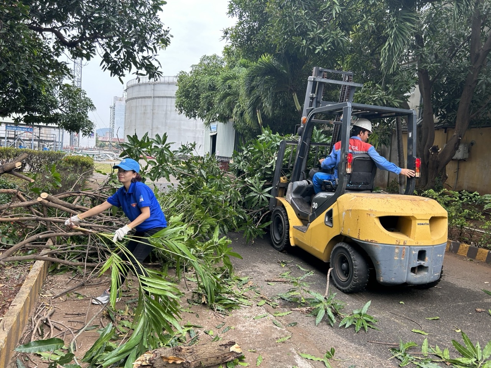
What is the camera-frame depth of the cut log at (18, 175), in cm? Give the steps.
Edges: (3, 171), (34, 181)
True span parallel to the image plane ≈ 40.1 cm
Apparent span = √((34 - 3)² + (181 - 171)²) = 33 px
Focal length ≈ 380 px
Distance = focal length × true span / apparent span = 380 × 40.1 / 33 = 461.8 cm
